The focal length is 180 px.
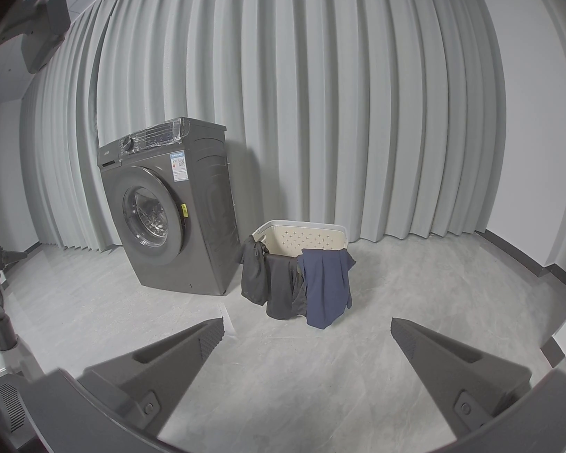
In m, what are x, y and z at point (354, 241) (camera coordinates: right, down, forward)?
(0.535, 0.115, 1.299)

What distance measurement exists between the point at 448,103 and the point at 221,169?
1.606m

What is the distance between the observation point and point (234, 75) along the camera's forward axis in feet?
3.029

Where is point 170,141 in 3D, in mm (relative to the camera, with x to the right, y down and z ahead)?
(-423, -312, 584)

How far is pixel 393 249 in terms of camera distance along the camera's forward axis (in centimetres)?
115.8

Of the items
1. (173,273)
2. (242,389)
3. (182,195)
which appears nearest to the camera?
(242,389)

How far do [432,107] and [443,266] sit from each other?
110.2 centimetres

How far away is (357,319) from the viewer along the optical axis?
0.684 metres

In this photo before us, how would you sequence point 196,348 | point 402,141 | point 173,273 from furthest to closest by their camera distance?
point 402,141 → point 173,273 → point 196,348

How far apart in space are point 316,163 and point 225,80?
78.4 cm

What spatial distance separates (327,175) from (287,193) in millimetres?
288

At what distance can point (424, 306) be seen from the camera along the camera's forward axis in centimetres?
66.1

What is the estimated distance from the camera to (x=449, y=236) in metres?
1.227

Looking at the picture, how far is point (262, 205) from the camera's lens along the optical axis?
1.205 meters

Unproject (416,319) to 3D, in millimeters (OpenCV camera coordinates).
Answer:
(582, 416, 618)

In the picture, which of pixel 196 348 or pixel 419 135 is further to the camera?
pixel 419 135

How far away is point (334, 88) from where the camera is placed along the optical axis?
0.915 metres

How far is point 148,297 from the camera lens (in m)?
0.888

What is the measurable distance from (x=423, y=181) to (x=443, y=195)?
22.7 cm

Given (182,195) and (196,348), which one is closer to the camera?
(196,348)

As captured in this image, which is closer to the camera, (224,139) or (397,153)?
(224,139)

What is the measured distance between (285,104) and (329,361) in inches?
51.86

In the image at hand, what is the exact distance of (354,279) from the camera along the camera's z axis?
92.7 cm
